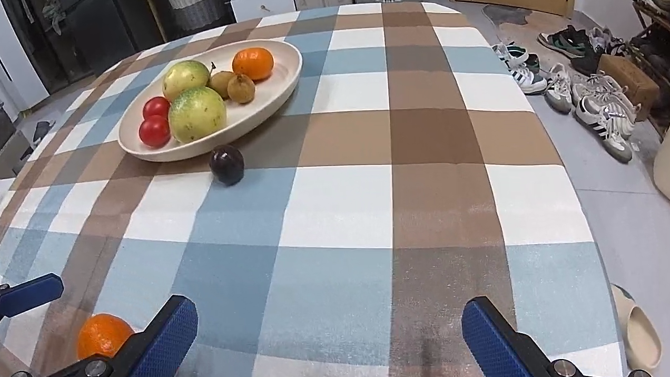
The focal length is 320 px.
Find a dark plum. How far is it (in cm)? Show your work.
Location: (226, 164)
Opposite edges: (220, 146), (235, 184)
Span in the image = √((235 - 220)² + (184 - 146)²) = 41 px
Real span ≈ 2.9 cm
Distance from the camera = focal length · real span / span in the image = 320 · 2.9 / 41 = 22.6 cm
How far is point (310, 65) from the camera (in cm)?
32.2
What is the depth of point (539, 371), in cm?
6.2
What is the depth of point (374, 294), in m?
0.160
